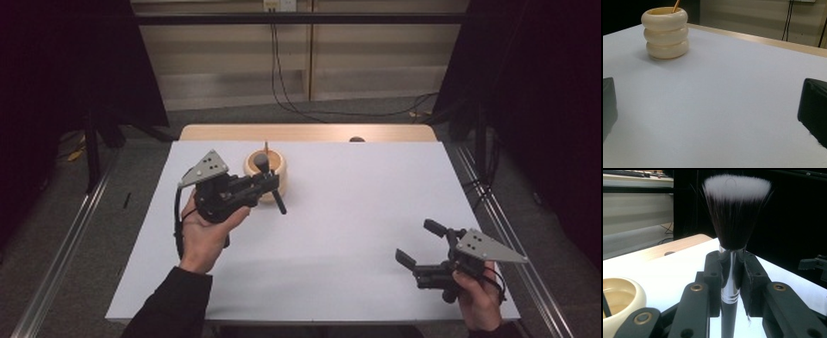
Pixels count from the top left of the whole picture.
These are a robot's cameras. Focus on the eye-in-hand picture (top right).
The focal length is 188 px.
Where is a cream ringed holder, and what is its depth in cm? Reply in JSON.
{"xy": [666, 33], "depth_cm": 39.0}
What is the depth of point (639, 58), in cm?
43.2
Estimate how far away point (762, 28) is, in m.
1.53
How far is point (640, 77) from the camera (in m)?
0.36
